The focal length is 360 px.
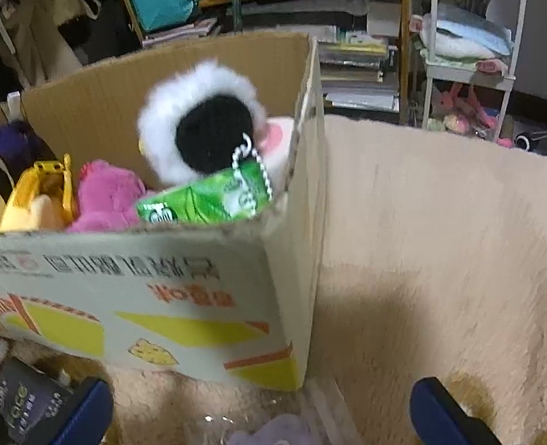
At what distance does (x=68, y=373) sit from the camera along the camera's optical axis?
173 millimetres

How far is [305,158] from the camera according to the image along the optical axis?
11.1cm

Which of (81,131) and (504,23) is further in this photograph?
(504,23)

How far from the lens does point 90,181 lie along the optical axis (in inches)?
8.17

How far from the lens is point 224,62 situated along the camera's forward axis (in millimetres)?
187

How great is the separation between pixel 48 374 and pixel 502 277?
0.283 meters

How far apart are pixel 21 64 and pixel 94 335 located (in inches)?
38.94

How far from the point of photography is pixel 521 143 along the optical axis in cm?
85.9

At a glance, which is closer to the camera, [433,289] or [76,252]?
[76,252]

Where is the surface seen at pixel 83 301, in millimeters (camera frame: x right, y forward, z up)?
(-67, 110, -26)

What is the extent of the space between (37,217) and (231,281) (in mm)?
134

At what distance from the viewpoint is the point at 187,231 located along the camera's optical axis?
0.075 metres

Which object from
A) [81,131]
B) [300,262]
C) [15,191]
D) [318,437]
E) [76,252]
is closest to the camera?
[76,252]

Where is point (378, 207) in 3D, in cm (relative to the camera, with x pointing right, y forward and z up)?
(6.9, 23.0, 1.1)

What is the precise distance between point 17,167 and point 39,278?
5.90 inches

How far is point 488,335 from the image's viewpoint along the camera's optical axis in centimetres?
15.8

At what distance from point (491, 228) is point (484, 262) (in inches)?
1.24

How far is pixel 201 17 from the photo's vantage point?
0.804 metres

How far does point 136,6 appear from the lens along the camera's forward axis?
0.740m

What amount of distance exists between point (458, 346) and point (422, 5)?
2.732 feet

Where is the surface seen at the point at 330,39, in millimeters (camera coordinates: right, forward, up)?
(143, 812, 468)

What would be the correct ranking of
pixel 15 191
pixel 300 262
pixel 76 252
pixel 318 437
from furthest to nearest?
pixel 15 191
pixel 318 437
pixel 300 262
pixel 76 252

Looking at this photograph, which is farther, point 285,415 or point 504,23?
point 504,23
